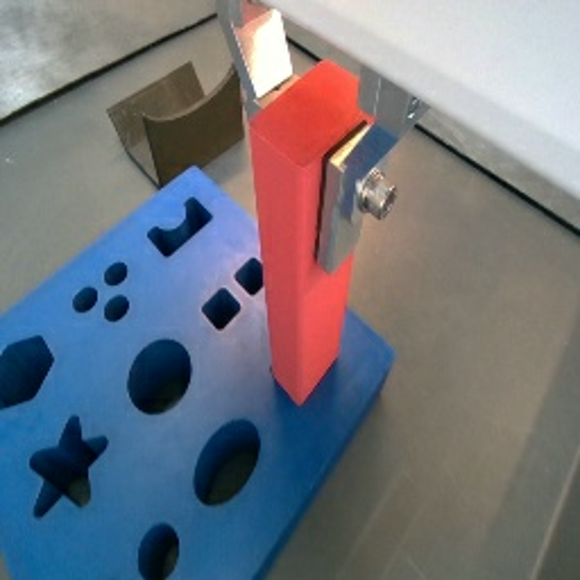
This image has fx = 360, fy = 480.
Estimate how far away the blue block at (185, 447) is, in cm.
23.5
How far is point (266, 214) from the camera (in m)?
0.142
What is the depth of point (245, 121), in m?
0.454
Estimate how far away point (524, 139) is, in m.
0.064
